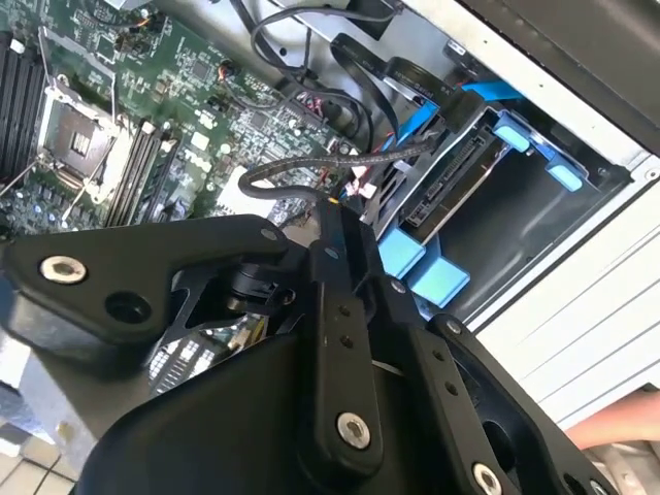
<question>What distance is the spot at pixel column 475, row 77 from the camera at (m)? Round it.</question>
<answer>The spot at pixel column 475, row 77 sits about 0.19 meters away.</answer>
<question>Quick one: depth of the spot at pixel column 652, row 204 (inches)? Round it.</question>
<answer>Depth: 13 inches.</answer>
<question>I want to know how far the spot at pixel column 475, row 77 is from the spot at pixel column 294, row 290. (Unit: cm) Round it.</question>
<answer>Best guess: 14 centimeters.</answer>
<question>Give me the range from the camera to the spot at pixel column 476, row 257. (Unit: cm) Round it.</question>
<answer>I'd estimate 26 centimeters.</answer>
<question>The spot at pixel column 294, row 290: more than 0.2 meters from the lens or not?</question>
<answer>no</answer>
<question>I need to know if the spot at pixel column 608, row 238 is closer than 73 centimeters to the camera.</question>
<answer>yes</answer>
